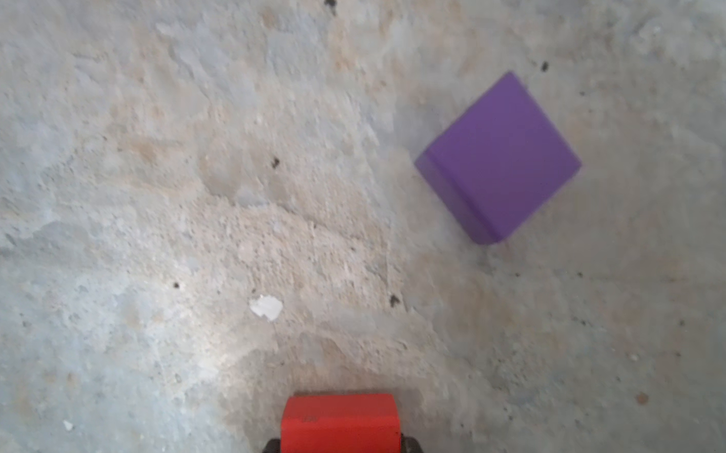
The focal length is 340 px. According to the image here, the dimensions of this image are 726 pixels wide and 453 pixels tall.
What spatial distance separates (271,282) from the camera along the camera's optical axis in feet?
0.322

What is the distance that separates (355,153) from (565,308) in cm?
7.7

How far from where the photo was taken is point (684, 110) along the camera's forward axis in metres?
0.113

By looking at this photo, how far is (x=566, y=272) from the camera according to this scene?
0.107m

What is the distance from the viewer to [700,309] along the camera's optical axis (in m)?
0.110

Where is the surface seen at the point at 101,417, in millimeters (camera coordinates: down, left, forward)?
(52, 76, 91)

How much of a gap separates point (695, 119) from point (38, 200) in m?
0.193

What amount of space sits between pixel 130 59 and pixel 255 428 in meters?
0.105

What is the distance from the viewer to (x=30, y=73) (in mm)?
95

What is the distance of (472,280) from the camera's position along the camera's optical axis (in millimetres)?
104

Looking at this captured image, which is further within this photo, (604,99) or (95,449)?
(604,99)

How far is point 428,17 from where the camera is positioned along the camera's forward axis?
107 mm

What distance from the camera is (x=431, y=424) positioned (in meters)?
0.100

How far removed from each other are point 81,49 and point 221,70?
0.126 ft

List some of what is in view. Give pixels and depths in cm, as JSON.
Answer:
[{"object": "red cube", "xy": [341, 424], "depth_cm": 8.3}, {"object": "floor", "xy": [82, 199], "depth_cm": 9.4}]

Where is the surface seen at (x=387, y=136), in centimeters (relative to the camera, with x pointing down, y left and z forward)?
(-2.4, -0.6, 10.4)
